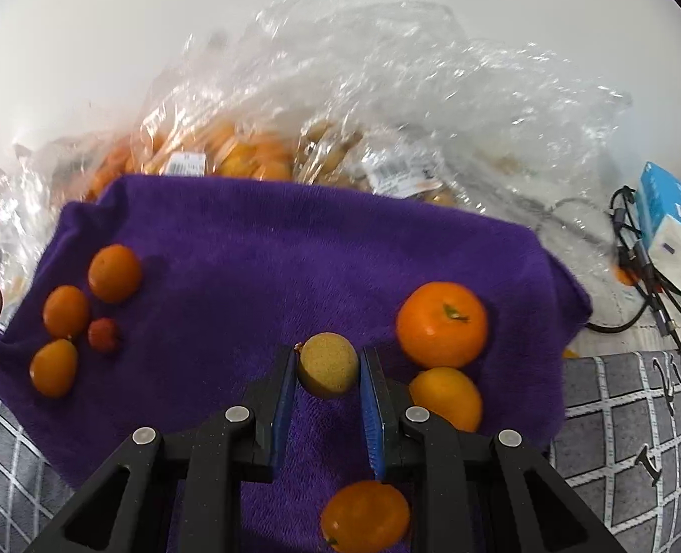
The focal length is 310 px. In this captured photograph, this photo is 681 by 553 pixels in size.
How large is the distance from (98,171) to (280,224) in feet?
0.71

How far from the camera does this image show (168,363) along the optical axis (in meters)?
0.15

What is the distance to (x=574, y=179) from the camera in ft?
0.65

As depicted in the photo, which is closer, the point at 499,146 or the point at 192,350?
the point at 192,350

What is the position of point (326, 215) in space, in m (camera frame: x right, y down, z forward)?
(-0.008, -0.037, 0.184)

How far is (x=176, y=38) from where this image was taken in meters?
0.22

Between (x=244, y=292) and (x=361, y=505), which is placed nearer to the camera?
(x=361, y=505)

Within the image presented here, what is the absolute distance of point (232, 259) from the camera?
19.1cm

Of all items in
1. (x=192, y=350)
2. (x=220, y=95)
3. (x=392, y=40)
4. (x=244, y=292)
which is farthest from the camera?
(x=220, y=95)

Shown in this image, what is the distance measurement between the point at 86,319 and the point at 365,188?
0.687 ft

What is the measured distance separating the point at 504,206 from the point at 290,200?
0.475 feet

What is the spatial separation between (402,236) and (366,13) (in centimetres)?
20.4

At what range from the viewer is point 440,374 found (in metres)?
0.11

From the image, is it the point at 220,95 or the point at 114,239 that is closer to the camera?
the point at 114,239

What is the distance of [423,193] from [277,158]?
0.388 feet

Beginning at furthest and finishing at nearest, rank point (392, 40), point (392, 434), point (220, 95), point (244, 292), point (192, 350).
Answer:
point (220, 95)
point (392, 40)
point (244, 292)
point (192, 350)
point (392, 434)

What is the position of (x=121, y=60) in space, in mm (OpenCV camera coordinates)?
(-262, -265, 232)

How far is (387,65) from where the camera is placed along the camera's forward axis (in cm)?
20.4

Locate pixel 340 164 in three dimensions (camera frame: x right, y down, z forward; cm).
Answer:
(0.1, -7.5, 19.7)

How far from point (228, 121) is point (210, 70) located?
54mm

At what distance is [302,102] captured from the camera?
0.753ft

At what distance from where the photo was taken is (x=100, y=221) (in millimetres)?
196

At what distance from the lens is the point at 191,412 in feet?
0.43
